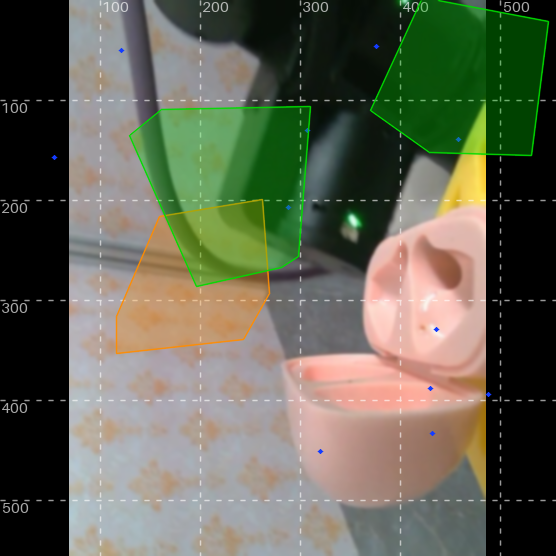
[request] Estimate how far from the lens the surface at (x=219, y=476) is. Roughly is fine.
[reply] The depth of the surface at (x=219, y=476) is 20 in.
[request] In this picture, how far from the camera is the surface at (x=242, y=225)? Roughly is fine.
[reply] In camera coordinates, the surface at (x=242, y=225) has a depth of 7 in.
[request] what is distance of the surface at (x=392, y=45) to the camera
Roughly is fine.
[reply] In this image, the depth of the surface at (x=392, y=45) is roughly 7 in.
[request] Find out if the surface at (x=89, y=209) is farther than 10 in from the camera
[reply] Yes
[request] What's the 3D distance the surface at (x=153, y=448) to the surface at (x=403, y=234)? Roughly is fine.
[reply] Between the surface at (x=153, y=448) and the surface at (x=403, y=234), the distance is 20 in.
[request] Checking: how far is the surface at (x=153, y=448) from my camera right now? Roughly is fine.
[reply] Judging by eye, the surface at (x=153, y=448) is 20 in from the camera.
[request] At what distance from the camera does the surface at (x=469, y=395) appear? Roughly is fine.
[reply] The depth of the surface at (x=469, y=395) is 2 in.
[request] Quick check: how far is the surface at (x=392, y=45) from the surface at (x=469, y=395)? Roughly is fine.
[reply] Straight-line distance, the surface at (x=392, y=45) to the surface at (x=469, y=395): 6 in.
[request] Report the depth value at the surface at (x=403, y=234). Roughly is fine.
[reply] The surface at (x=403, y=234) lies at roughly 3 in from the camera.
